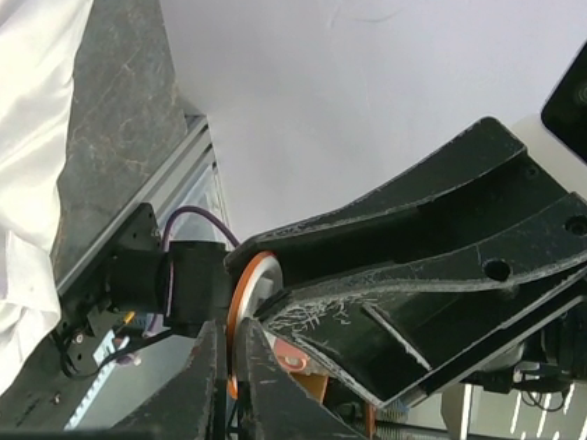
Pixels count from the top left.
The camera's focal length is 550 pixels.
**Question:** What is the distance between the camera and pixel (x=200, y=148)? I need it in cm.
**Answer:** ~75.6 cm

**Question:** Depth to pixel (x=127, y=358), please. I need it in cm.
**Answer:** ~57.7 cm

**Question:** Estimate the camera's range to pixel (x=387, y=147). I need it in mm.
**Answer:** ~737 mm

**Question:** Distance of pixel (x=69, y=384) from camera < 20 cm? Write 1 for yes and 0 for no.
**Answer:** 0

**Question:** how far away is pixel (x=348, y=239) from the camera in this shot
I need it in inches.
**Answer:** ~7.5 in

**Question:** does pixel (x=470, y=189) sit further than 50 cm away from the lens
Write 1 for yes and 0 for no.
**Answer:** 0

